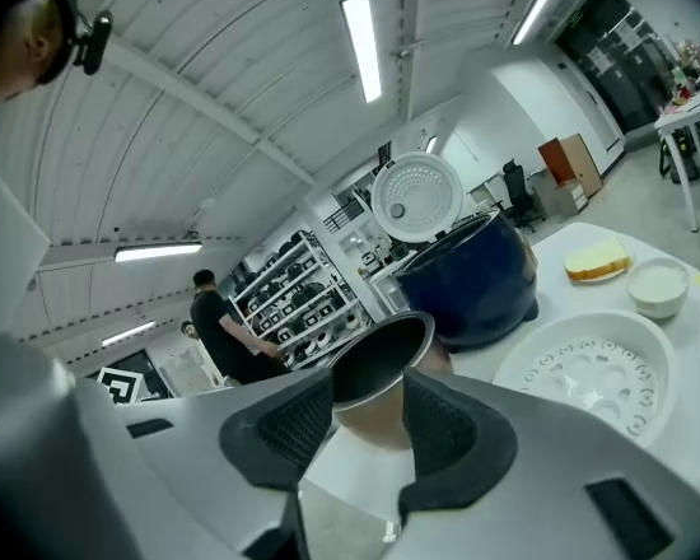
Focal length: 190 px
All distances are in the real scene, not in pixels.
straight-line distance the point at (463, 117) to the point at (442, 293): 4.34 m
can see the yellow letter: False
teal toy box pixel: Not found
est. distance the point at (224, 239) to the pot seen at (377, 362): 3.88 m
